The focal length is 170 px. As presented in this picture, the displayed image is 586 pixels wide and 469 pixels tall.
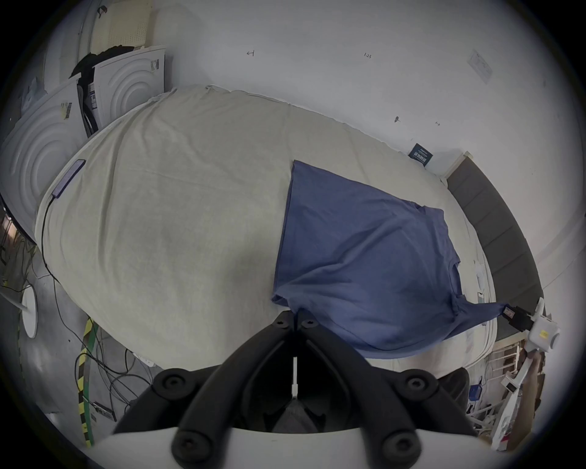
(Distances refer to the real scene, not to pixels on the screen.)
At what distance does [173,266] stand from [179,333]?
104mm

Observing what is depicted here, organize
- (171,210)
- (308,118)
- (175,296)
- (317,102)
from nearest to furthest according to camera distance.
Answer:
(175,296) < (171,210) < (308,118) < (317,102)

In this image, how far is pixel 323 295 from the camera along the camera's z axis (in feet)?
0.89

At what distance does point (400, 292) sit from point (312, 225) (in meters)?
0.25

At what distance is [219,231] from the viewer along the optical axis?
0.28 meters

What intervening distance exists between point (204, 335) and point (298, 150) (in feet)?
1.66

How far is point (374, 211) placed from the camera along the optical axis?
16.92 inches

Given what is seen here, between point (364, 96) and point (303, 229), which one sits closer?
point (303, 229)

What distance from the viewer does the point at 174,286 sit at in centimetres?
21.4

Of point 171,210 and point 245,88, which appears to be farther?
point 245,88

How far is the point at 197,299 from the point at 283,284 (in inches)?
5.29

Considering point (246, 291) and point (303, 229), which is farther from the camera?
point (303, 229)

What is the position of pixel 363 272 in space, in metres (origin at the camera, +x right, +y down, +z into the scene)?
(0.138, 0.074, 0.321)

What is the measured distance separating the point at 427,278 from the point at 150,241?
2.056 ft

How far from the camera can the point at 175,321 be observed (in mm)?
191

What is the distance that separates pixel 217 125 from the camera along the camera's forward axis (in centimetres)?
45.6

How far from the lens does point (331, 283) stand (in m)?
0.29

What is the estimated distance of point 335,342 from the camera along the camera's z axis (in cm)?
7.0

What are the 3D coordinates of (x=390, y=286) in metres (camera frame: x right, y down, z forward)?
(0.207, 0.109, 0.323)

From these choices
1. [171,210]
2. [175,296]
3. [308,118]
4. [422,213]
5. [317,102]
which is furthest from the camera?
[317,102]

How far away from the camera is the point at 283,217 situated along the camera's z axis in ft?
1.10

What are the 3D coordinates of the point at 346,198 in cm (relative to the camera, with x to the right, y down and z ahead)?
(13.5, -9.3, 42.1)

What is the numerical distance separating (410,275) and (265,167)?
43.8cm
